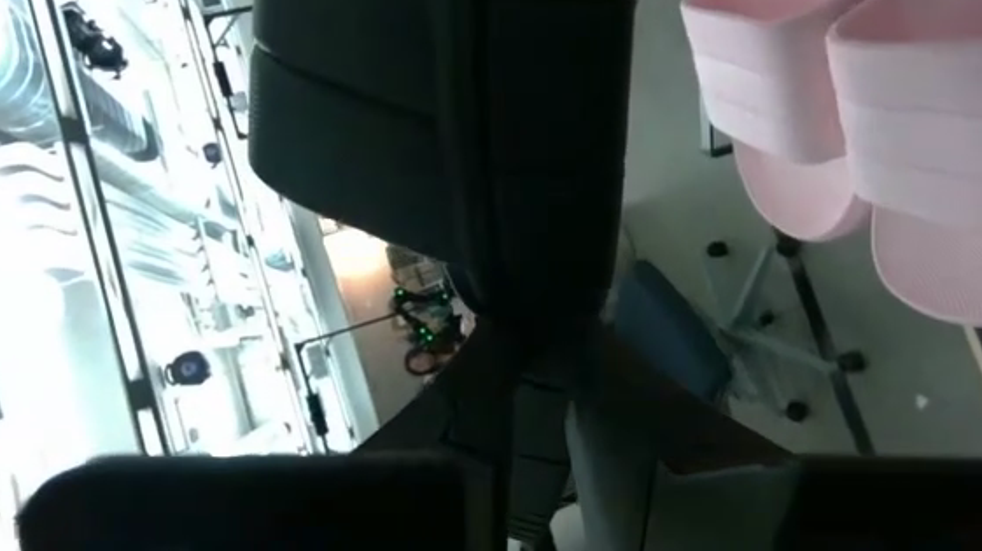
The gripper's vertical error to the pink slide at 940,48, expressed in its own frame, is 5.3 cm up.
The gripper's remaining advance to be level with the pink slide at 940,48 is 8.1 cm.
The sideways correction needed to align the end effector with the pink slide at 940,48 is 12.2 cm to the right.
